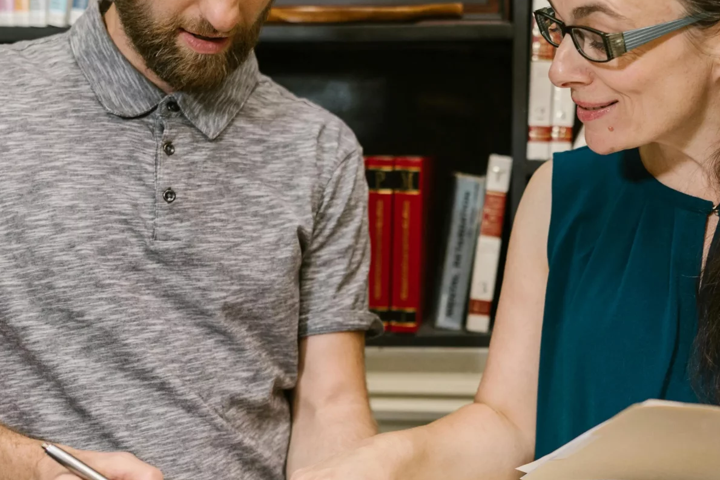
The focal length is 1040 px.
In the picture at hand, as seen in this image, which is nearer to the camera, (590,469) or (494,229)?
(590,469)

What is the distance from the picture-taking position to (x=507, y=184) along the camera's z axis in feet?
5.97

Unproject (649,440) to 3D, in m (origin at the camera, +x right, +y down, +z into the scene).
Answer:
(0.22, 0.16, 0.79)

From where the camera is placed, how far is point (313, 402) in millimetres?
1355

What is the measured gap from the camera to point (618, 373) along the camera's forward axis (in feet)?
3.65

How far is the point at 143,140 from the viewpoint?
1269mm

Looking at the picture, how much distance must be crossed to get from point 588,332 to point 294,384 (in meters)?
0.41

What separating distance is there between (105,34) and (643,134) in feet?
2.17

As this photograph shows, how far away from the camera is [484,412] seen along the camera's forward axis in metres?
1.23

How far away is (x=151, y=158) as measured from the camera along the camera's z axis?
4.15 ft

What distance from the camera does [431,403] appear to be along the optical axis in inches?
74.8

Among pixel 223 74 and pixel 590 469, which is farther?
pixel 223 74

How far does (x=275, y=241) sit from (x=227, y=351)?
0.48 ft

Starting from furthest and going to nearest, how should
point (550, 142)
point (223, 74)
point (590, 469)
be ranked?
point (550, 142), point (223, 74), point (590, 469)

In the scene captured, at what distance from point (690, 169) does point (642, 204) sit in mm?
68

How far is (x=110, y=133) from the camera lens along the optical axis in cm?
126

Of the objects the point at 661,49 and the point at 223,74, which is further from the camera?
the point at 223,74

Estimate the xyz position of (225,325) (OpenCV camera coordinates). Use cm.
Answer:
(-16, 10, 126)

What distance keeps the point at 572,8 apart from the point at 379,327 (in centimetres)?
52

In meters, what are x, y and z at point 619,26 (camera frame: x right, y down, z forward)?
(0.28, -0.23, 1.08)

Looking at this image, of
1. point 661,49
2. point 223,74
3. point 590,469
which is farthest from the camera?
point 223,74

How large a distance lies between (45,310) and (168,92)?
30cm

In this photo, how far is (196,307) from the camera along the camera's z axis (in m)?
1.25
